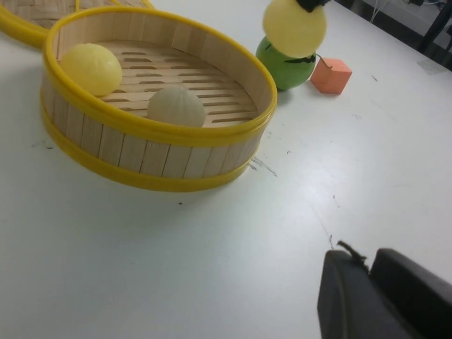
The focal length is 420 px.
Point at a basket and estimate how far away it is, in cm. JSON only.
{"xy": [151, 154], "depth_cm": 33.4}
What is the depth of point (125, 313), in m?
0.268
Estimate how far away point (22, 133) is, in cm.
36.6
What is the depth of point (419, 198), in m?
0.457
